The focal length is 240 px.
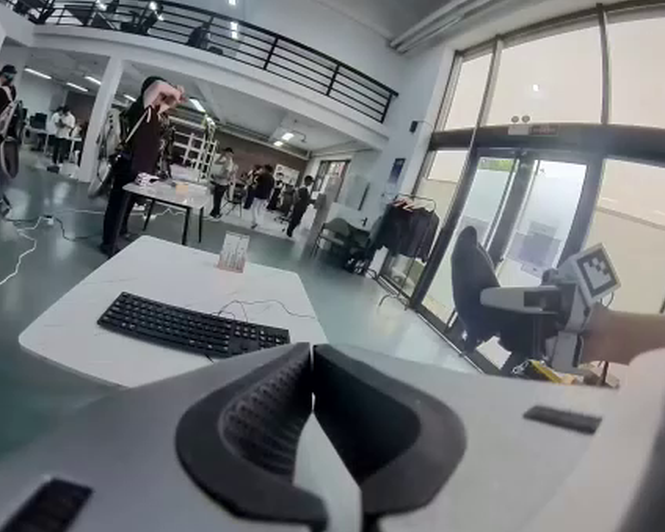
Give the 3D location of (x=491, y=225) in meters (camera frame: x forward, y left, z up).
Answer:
(2.517, -1.890, 0.430)

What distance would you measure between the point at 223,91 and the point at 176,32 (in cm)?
144.3

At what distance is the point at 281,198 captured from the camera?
5169 mm

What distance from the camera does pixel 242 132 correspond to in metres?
4.823

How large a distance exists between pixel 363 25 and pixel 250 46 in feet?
7.802

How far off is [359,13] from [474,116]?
3.076m

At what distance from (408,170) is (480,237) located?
1663mm

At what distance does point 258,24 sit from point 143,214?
3804mm

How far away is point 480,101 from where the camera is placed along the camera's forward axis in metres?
2.781

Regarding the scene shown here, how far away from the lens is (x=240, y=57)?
294.4 centimetres

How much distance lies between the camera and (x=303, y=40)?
3.091 m

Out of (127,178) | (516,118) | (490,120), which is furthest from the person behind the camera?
(490,120)

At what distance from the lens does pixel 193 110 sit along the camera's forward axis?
4212 millimetres

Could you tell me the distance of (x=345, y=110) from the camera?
147.30 inches

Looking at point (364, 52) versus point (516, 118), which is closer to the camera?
point (516, 118)

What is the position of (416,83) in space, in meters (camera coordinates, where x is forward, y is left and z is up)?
(3.617, -1.692, 3.399)

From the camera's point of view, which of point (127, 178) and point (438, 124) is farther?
point (438, 124)

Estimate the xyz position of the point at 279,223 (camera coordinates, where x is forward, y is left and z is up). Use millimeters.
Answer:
(5222, 1196, 958)

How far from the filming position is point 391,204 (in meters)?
3.455

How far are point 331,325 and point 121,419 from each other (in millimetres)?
2334

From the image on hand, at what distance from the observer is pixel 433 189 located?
3510mm

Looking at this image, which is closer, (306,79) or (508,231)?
(508,231)

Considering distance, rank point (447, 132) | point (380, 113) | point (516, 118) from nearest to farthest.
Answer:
point (516, 118), point (447, 132), point (380, 113)
